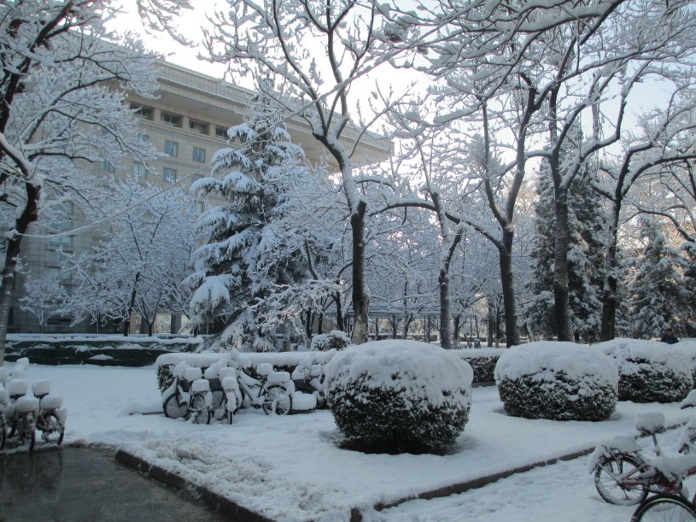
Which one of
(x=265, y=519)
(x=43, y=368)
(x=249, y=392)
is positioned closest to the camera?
(x=265, y=519)

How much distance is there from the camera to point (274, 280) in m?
22.5

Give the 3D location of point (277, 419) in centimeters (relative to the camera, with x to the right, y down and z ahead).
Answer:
(-132, 297, 930)

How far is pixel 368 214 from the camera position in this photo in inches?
695

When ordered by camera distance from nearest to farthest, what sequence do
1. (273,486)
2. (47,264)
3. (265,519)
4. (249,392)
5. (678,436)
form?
(265,519), (273,486), (678,436), (249,392), (47,264)

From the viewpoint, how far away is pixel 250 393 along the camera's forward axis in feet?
32.5

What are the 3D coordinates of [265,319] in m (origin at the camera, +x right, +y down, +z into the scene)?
(-3.73, 2.65, 22.26)

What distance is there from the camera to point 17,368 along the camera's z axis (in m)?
7.93

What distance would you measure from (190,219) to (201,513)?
1167 inches

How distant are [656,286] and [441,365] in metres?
32.3

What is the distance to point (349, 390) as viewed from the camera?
624cm

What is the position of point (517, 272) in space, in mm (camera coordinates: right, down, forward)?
(10432, 735, 30493)

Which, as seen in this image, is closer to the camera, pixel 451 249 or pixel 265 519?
pixel 265 519

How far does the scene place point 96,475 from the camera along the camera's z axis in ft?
19.0

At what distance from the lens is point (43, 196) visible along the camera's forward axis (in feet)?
48.6

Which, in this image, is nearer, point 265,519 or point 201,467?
point 265,519

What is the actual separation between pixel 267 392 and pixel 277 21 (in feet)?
31.0

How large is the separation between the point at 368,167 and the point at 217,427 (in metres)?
14.4

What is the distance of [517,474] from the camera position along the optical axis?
18.3 ft

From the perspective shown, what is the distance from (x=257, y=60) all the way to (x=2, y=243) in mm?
27218

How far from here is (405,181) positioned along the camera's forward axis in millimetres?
17142

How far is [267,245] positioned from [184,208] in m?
14.7

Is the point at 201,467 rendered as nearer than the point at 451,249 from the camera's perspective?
Yes
